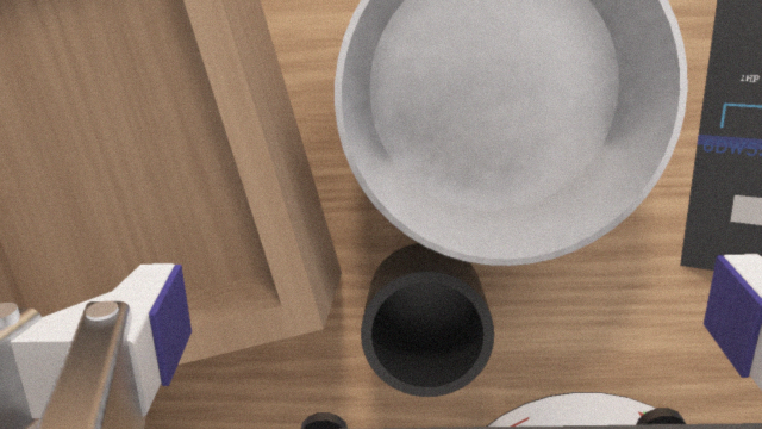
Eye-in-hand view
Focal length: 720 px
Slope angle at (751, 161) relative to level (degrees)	22
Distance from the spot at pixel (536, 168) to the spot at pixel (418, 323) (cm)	5
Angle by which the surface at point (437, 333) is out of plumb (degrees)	90
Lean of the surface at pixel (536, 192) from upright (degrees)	90
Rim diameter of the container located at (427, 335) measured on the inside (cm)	3
